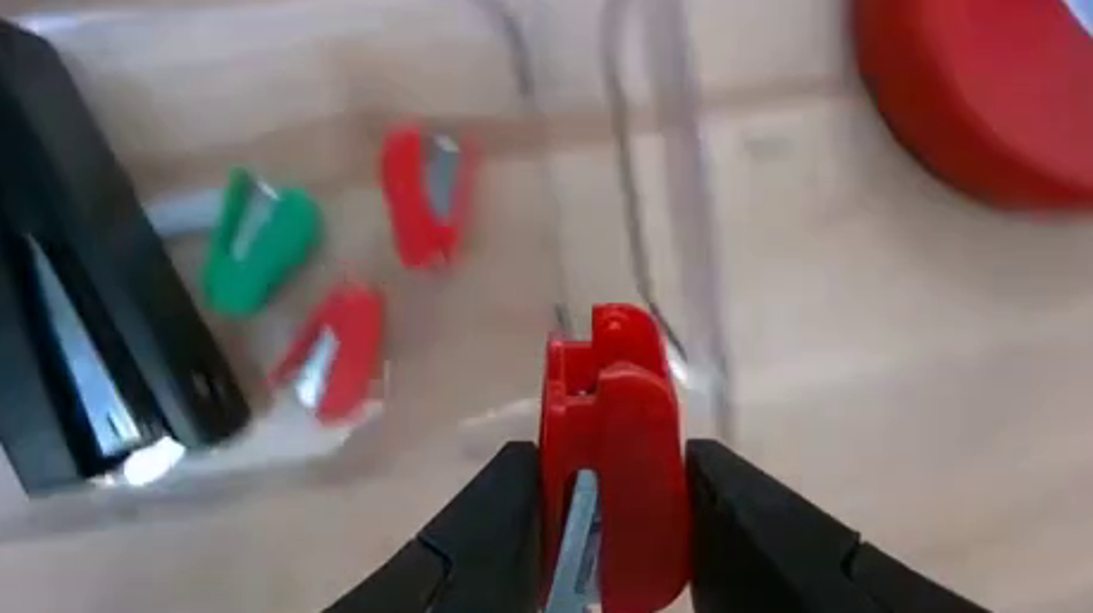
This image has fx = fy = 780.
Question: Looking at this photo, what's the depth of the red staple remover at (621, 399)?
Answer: Maybe 0.088 m.

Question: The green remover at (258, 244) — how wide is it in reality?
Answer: Roughly 0.025 m.

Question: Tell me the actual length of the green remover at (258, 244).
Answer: Probably 0.037 m.

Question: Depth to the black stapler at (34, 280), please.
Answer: 0.199 m, roughly.

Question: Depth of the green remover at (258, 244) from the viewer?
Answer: The green remover at (258, 244) sits about 0.209 m away.

